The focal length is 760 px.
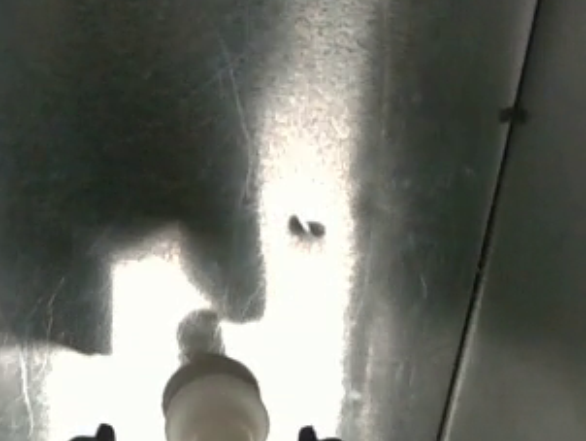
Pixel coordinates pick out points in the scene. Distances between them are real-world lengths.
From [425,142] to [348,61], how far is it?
0.02m

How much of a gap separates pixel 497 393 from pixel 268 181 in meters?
0.05

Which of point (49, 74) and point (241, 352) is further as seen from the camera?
point (241, 352)

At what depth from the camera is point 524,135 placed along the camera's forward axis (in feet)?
0.36

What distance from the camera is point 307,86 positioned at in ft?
0.34

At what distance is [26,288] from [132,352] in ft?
0.06

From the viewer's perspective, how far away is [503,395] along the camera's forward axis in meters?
0.12

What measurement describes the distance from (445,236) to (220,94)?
0.04 m

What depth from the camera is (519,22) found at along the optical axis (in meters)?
0.11

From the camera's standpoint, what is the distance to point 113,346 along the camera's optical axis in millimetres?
111

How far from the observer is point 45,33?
0.09m

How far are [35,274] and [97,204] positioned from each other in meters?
0.01

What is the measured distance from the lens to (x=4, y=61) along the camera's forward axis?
92 millimetres

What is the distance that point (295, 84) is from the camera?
10.3 centimetres

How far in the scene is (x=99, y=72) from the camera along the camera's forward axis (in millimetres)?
96

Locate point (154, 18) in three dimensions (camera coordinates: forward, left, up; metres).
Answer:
(0.095, 0.018, 0.026)

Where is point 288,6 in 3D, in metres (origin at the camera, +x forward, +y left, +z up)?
(0.098, 0.001, 0.027)

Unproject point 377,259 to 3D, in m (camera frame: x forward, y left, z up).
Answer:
(0.116, -0.012, -0.006)
